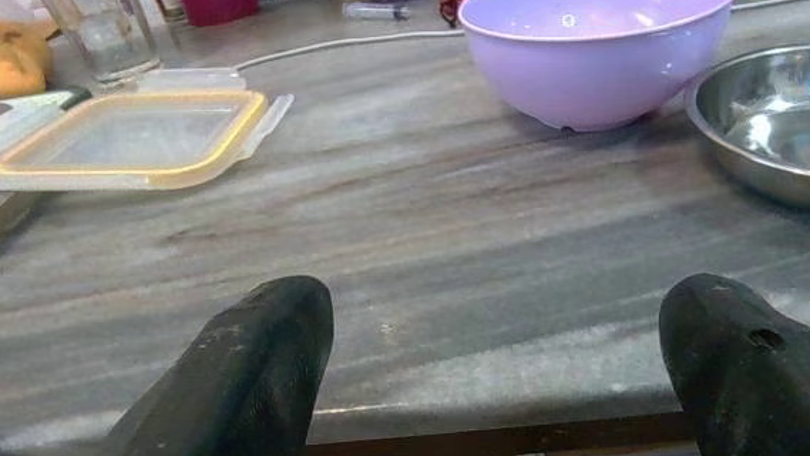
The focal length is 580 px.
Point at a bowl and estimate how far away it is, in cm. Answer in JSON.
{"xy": [605, 61], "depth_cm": 25.6}
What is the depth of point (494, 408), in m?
0.185
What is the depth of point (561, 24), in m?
0.358
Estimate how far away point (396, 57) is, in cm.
45.0
